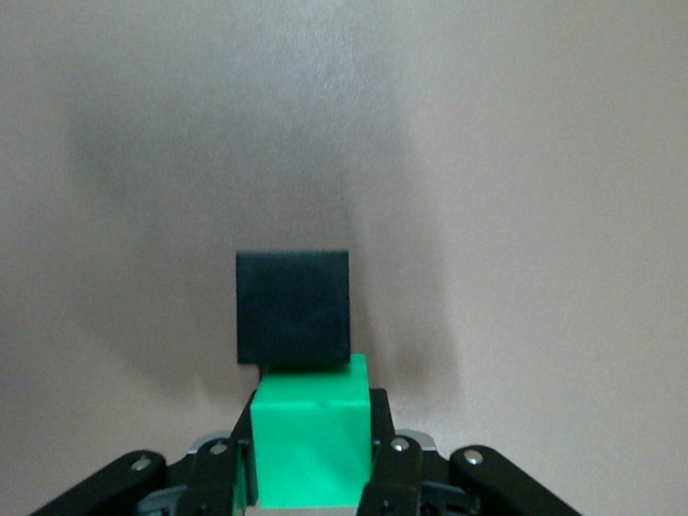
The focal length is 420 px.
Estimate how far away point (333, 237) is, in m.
0.159
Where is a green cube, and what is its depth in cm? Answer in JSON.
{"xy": [309, 452], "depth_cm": 11.8}
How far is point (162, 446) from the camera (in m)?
0.155
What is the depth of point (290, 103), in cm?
16.1
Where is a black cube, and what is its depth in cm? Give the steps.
Pixel: (291, 306)
Endpoints: (237, 311), (349, 310)
Size in the image = sqrt((349 - 237)^2 + (311 - 310)^2) = 112 px
True size: about 3.3 cm
Depth = focal length * true size / size in the image = 420 * 3.3 / 112 = 12.4 cm
